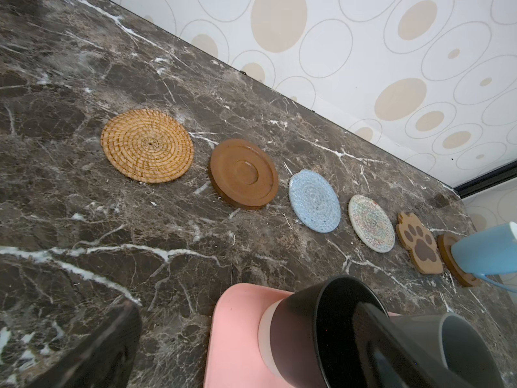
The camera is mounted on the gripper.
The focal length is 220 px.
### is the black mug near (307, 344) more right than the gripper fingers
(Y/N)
Y

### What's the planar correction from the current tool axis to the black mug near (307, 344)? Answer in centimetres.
To center the black mug near (307, 344) on the tool axis, the gripper moves 4.3 cm right and 6.9 cm down.

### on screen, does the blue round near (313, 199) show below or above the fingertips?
The blue round near (313, 199) appears above the fingertips in the 2D image.

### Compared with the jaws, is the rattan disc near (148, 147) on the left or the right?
Looks like left.

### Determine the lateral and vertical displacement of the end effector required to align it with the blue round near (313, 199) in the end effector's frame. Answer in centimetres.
To line the gripper up with the blue round near (313, 199) in its own frame, it should move 11.2 cm right and 8.2 cm down.

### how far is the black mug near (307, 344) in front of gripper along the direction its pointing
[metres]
0.031 m more.

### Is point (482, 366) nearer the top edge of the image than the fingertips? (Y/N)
N.

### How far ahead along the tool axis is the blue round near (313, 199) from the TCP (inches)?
About 10.1 in along the axis.

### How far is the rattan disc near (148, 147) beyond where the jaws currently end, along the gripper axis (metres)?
Roughly 0.208 m.

